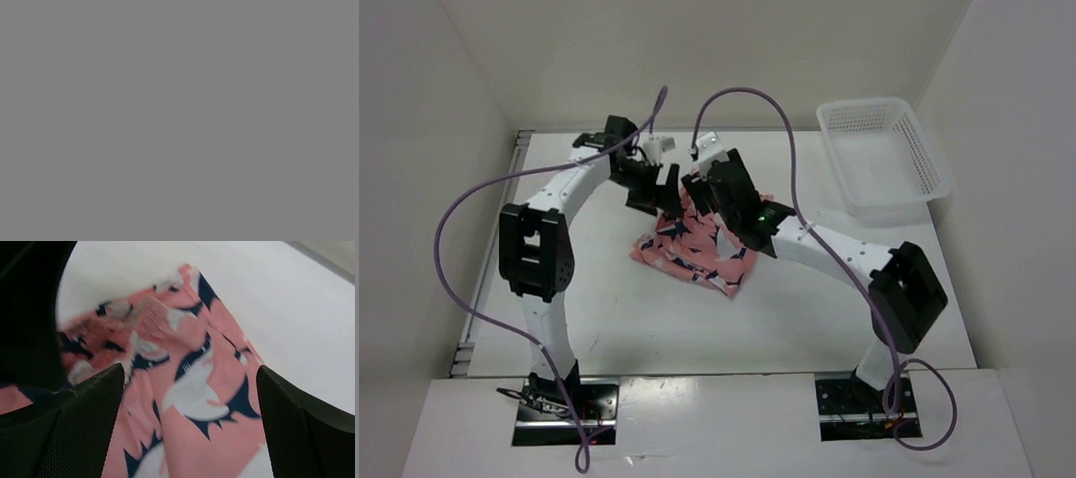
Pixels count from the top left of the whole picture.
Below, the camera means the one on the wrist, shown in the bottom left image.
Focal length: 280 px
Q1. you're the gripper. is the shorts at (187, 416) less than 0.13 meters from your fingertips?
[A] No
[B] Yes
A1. [A]

